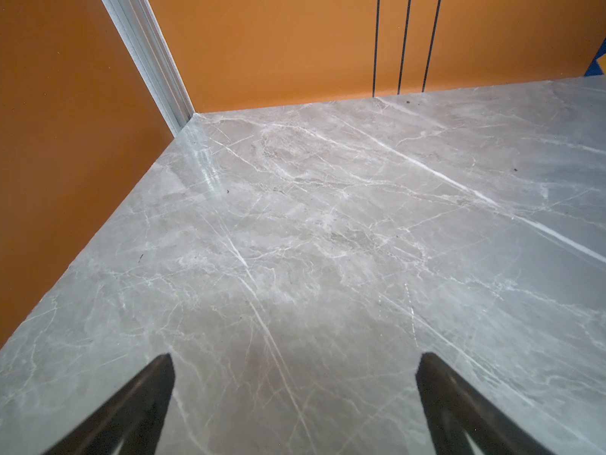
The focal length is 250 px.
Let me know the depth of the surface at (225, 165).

roughly 318 mm

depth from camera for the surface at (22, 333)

roughly 203 mm

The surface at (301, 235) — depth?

roughly 227 mm

